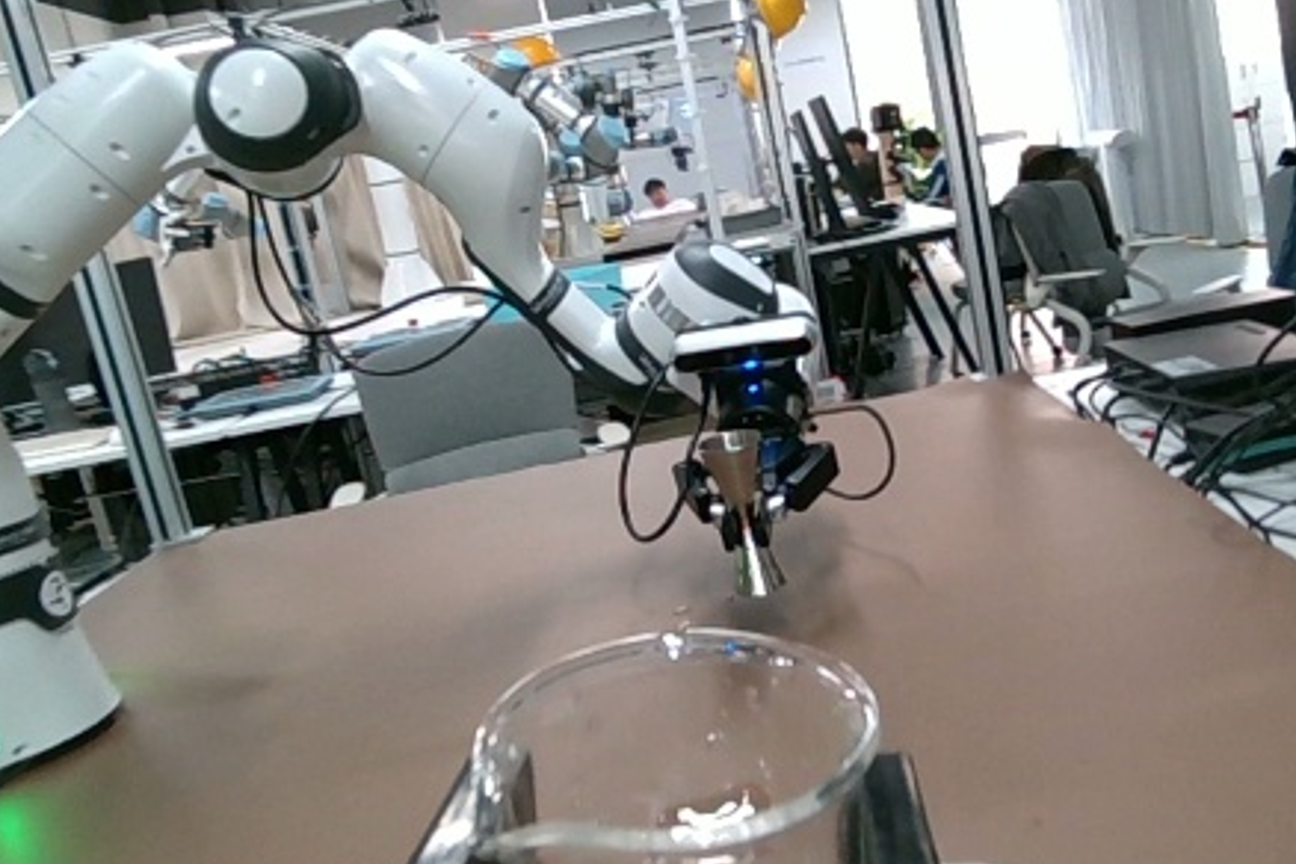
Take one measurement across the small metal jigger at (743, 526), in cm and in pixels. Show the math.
Real size ≈ 13.6 cm
Endpoints: (727, 434), (756, 597)
Size in the image = √((756 − 727)² + (597 − 434)²) = 166 px
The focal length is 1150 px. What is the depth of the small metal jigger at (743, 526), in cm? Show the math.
Distance from the camera = focal length × real size ÷ size in the image = 1150 × 13.6 ÷ 166 = 94.2 cm
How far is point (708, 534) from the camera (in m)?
1.143
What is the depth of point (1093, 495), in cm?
104.9
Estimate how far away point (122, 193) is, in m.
0.892
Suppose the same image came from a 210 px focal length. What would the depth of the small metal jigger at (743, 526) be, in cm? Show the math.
Distance from the camera = focal length × real size ÷ size in the image = 210 × 13.6 ÷ 166 = 17.2 cm
